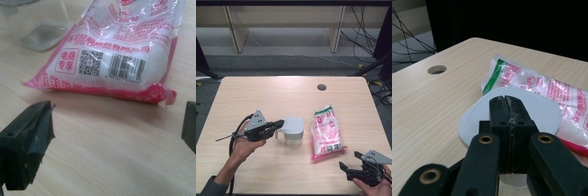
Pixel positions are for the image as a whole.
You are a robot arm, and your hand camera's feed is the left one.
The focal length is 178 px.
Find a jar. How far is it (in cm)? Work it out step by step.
Position in the image: (34, 24)
Endpoints: (7, 25), (68, 25)
Span in the image = 68 - 7 = 61 px
Real span ~ 8.3 cm
Distance from the camera = focal length * real span / span in the image = 178 * 8.3 / 61 = 24.2 cm
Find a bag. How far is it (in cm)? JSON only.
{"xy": [120, 49], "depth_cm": 15.7}
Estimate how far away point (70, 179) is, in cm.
14.1
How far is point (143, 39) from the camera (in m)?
0.165
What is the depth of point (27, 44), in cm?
25.3
